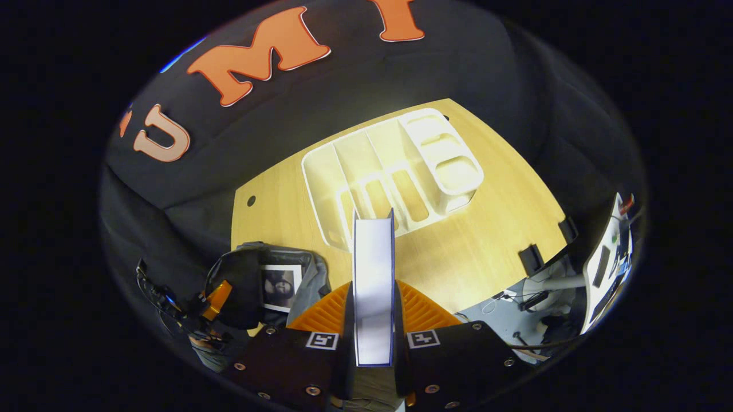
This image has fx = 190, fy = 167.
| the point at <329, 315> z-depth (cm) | 9.3 |
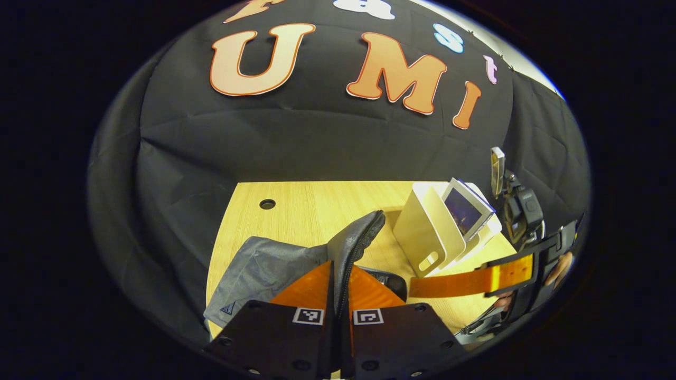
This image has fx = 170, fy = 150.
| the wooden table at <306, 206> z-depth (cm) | 56.6 |
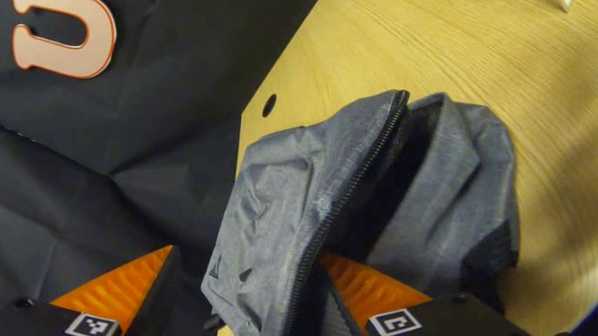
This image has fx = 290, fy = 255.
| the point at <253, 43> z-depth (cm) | 58.7 |
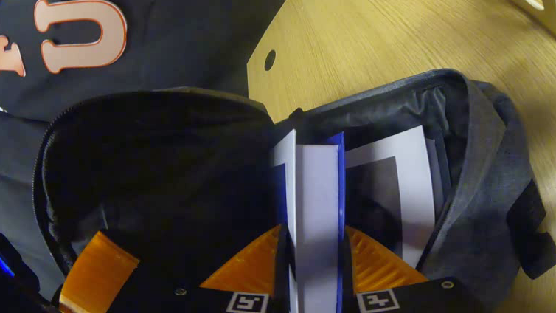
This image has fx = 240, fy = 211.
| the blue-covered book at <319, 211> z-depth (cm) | 13.4 |
